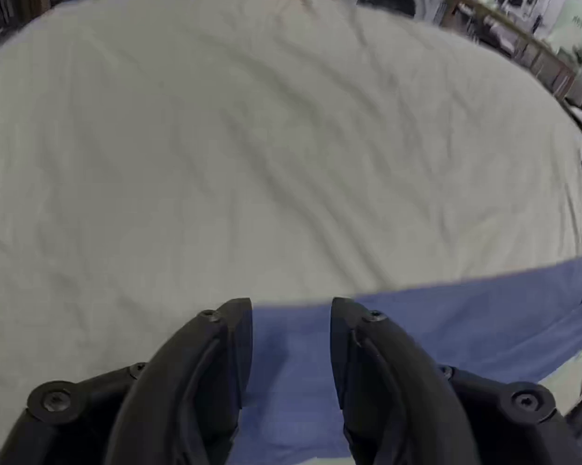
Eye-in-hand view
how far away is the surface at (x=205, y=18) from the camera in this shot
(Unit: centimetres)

Approx. 39.3 cm

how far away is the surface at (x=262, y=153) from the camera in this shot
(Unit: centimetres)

Approx. 25.9 cm

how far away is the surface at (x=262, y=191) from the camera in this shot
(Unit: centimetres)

Approx. 24.0 cm

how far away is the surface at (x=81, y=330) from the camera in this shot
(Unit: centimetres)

Approx. 15.9 cm

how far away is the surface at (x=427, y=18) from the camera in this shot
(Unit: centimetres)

Approx. 103.3 cm

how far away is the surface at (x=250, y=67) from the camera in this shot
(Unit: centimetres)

Approx. 32.4 cm

